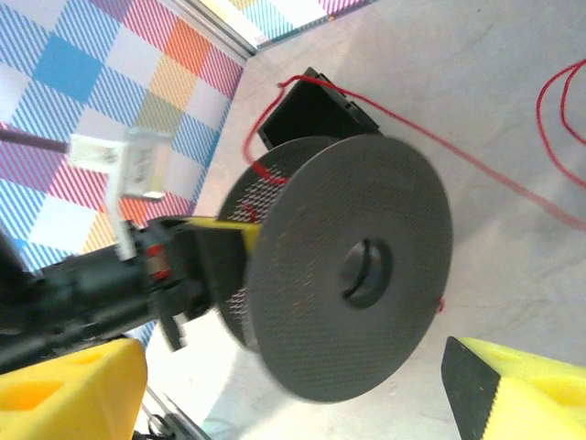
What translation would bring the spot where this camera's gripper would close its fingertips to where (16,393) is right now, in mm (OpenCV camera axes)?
(-55, -1, -22)

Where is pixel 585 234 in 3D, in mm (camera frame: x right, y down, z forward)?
(241, 10, 289)

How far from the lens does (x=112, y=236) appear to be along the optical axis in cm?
70.9

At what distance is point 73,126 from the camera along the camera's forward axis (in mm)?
647

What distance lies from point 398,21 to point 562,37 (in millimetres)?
229

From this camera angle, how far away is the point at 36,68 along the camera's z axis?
1.978 feet

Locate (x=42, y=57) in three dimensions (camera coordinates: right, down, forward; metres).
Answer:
(-0.419, -0.279, 0.607)

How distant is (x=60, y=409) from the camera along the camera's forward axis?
0.203 feet

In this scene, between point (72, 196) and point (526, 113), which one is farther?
point (72, 196)

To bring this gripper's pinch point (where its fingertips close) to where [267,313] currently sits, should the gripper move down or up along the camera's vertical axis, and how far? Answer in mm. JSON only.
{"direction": "down", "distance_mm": 20}

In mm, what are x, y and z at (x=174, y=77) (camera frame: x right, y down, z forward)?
(-244, -306, 763)

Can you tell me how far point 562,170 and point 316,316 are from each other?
0.852 ft

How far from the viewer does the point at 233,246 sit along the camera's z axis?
0.243 metres

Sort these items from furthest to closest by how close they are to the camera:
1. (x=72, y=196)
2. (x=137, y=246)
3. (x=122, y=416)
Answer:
(x=72, y=196) > (x=137, y=246) > (x=122, y=416)

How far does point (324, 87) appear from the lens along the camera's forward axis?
1.506 feet

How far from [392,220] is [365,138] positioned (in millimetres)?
63

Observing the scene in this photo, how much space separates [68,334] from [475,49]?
48.2cm

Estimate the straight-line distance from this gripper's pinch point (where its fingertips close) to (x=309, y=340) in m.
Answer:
0.152

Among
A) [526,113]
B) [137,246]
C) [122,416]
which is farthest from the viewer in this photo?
[526,113]

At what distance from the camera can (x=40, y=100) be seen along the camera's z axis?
0.612 metres

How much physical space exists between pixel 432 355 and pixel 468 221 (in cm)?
13.5

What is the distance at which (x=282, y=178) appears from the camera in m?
0.281

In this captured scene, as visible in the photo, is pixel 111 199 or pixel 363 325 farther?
pixel 363 325

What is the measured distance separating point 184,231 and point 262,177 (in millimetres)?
74

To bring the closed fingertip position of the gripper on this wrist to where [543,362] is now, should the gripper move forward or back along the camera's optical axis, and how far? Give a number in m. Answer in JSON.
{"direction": "back", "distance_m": 0.018}

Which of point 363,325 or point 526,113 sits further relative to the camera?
point 526,113

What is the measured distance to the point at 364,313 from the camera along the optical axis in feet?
0.861
